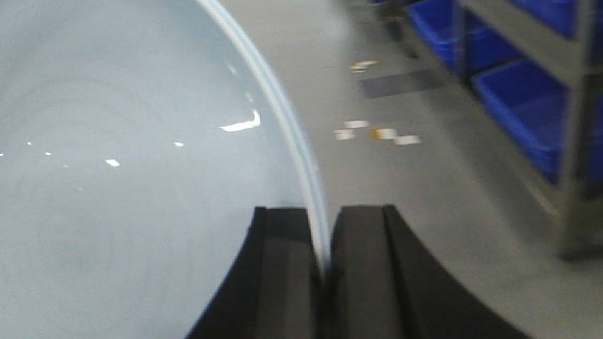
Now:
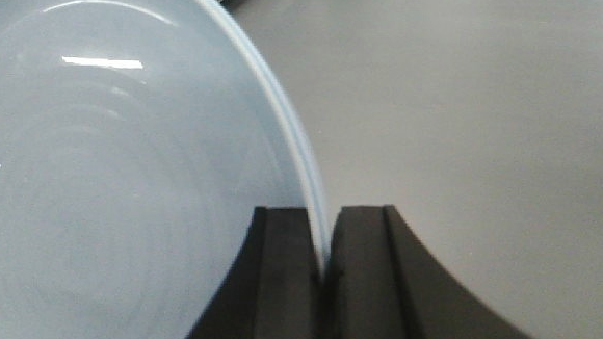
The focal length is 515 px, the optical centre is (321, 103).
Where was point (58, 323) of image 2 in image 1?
[46, 286]
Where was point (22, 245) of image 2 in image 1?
[10, 217]
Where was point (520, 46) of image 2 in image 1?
hidden
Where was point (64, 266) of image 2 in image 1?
[51, 233]
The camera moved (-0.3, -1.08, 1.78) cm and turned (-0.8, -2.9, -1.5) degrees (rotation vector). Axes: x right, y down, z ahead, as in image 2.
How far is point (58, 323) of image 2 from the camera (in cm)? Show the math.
Same point in image 1: (46, 286)
Lens distortion: small
With the camera's turn undone = (46, 286) rotated by (0.8, 2.9, 1.5) degrees = (75, 267)
Disparity in y = 267 - 323 = -56 px
Pixels from centre = 267 - 103 = 164 px
Depth = (focal length · move down - pixels from centre · move ahead) / disparity = (515 · (-1.08) - 164 · 1.78) / (-56) = (-556.2 - 291.92) / (-56) = -848.12 / (-56) = 15.1 cm
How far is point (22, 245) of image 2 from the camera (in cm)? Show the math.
Same point in image 1: (10, 217)
Lens distortion: small
With the camera's turn undone = (10, 217) rotated by (0.8, 2.9, 1.5) degrees = (43, 199)
Disparity in y = 199 - 245 = -46 px
Pixels from centre = 199 - 103 = 96 px
Depth = (focal length · move down - pixels from centre · move ahead) / disparity = (515 · (-1.08) - 96 · 1.78) / (-46) = (-556.2 - 170.88) / (-46) = -727.08 / (-46) = 15.8 cm
